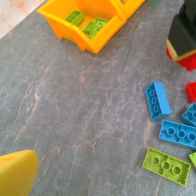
My fingers need to get to the red lego at pixel (195, 61). Left or right, up or down, forward or back, by how much each (centimetres)? Return JSON. Positive means right and down and forward.
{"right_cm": 12.4, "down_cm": -1.4, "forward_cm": 18.6}
